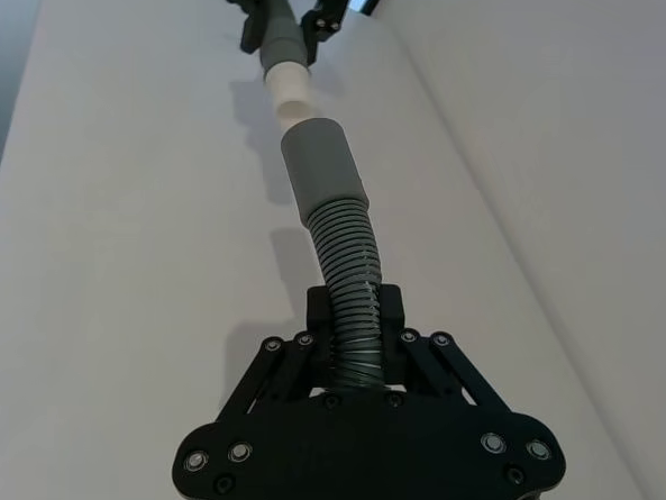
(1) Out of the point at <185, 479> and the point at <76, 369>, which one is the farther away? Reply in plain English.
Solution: Seen from the camera, of the point at <185, 479> and the point at <76, 369> the further one is the point at <76, 369>.
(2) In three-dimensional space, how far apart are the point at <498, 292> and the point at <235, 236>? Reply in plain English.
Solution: The estimated distance from the point at <235, 236> to the point at <498, 292> is 23.1cm.
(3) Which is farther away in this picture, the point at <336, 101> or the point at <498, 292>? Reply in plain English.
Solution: Comparing the point at <336, 101> with the point at <498, 292>, the object at greater depth is the point at <336, 101>.
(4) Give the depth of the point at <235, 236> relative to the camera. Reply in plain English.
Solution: In this image, the depth of the point at <235, 236> is roughly 31.3cm.
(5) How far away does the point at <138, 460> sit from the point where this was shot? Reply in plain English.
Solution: Along the camera's viewing axis, the point at <138, 460> is 20.4cm out.
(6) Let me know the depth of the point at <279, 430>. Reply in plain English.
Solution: From where the picture was taken, the point at <279, 430> is about 10.9cm away.
